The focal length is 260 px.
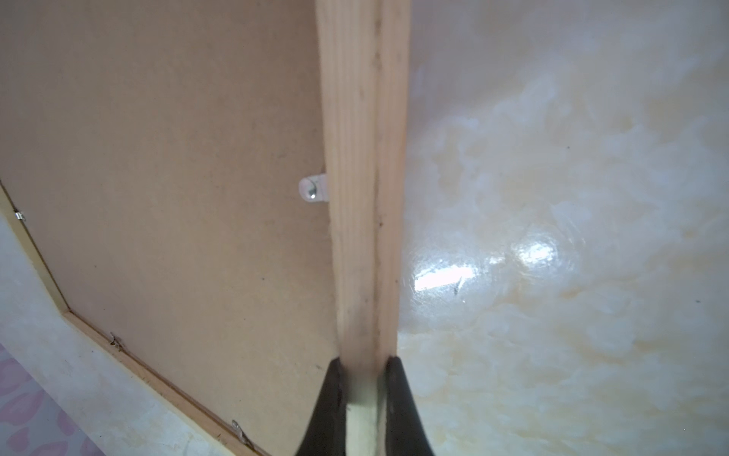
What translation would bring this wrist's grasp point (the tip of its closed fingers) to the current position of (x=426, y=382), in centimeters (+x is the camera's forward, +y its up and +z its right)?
(13.0, -7.6, 5.7)

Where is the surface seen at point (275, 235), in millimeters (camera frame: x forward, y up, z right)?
(99, -2, -34)

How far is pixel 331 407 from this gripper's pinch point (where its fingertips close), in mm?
26

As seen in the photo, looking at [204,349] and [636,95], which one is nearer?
[636,95]

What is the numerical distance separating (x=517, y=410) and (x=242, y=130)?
10.63 inches

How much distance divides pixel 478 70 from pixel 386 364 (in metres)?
0.141

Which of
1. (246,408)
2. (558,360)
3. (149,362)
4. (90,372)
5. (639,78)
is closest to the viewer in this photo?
(639,78)

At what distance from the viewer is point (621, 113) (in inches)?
4.98

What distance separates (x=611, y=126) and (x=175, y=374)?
31.9cm

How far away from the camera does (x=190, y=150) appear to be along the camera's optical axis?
10.7cm

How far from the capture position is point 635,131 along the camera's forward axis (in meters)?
0.128

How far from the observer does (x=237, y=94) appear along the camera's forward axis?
0.285ft

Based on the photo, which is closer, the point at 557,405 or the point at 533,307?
the point at 533,307

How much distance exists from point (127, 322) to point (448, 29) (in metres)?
0.305

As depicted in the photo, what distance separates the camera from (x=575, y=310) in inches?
6.61

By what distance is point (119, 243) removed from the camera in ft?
0.557

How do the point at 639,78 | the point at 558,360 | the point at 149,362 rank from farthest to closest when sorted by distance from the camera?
the point at 149,362 → the point at 558,360 → the point at 639,78

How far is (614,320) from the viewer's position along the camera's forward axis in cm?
16.3

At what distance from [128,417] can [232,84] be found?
23.53 inches

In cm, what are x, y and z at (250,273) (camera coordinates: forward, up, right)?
(11.4, -1.9, -5.0)

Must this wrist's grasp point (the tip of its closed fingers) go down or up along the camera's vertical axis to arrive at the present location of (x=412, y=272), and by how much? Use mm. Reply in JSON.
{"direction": "up", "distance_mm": 20}

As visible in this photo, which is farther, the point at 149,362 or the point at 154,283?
the point at 149,362

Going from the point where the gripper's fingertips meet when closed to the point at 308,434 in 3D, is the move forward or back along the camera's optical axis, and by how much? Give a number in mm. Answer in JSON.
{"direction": "back", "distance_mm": 32}

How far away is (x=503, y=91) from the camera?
0.445 feet

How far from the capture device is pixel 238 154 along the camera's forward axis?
0.312 ft

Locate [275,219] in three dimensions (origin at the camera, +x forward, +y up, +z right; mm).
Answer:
(97, 3, -33)
